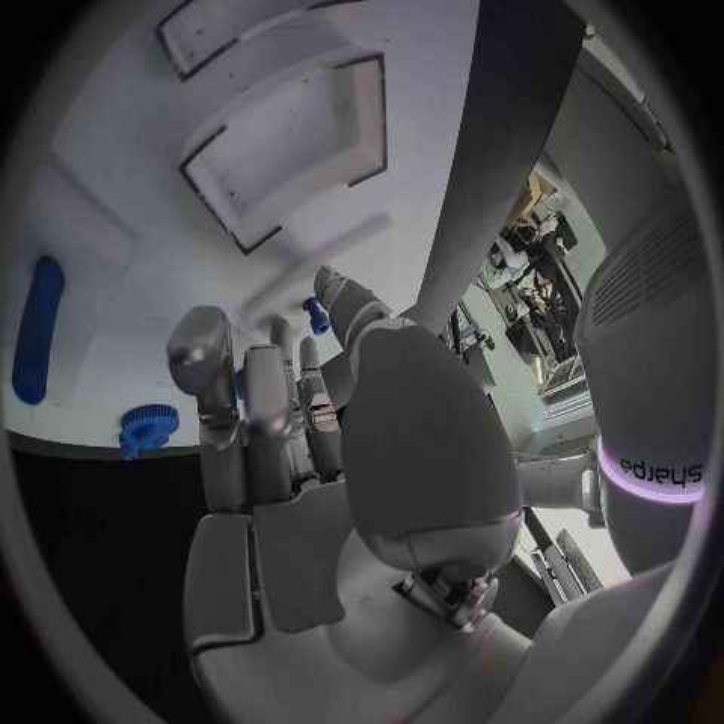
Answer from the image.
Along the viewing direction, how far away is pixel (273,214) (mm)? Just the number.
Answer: 66
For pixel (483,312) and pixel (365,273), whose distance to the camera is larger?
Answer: pixel (483,312)
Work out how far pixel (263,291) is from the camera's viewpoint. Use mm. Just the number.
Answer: 117
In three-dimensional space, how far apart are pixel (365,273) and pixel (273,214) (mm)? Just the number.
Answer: 93
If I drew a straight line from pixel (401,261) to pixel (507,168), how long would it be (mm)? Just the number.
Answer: 136
